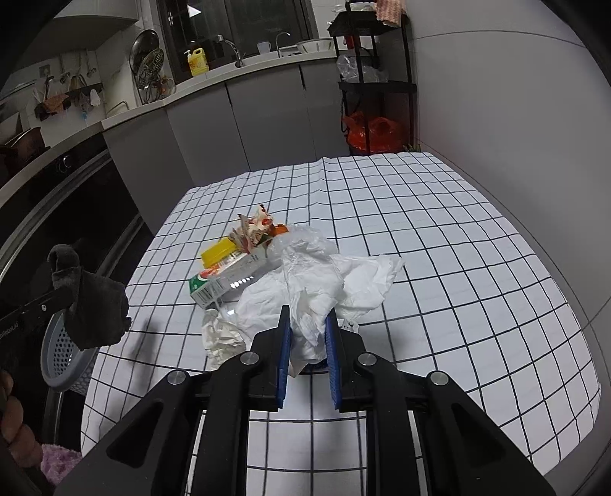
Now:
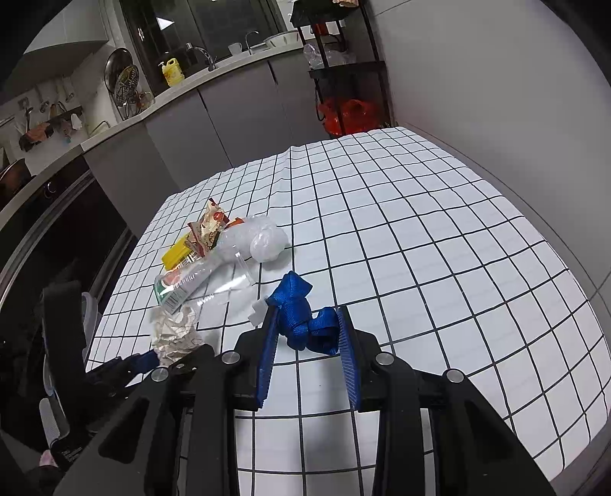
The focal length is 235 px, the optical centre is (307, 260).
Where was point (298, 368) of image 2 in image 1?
hidden
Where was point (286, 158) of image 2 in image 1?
[319, 168]
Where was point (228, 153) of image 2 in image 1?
[247, 152]
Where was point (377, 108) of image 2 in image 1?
[403, 129]
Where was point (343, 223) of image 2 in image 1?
[386, 244]
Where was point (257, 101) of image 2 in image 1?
[283, 104]
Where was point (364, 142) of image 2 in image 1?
[396, 164]
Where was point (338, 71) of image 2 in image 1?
[372, 88]
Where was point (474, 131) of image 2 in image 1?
[497, 168]
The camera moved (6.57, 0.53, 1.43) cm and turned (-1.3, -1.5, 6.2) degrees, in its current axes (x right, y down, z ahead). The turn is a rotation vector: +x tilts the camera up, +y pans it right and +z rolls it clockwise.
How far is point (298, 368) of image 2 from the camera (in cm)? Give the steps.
Same point in image 1: hidden, so can't triangulate
Estimated depth: about 17.7 cm
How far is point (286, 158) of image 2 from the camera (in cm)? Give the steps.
Same point in image 1: (319, 168)
Lens distortion: too large to triangulate
Estimated depth: about 49.0 cm
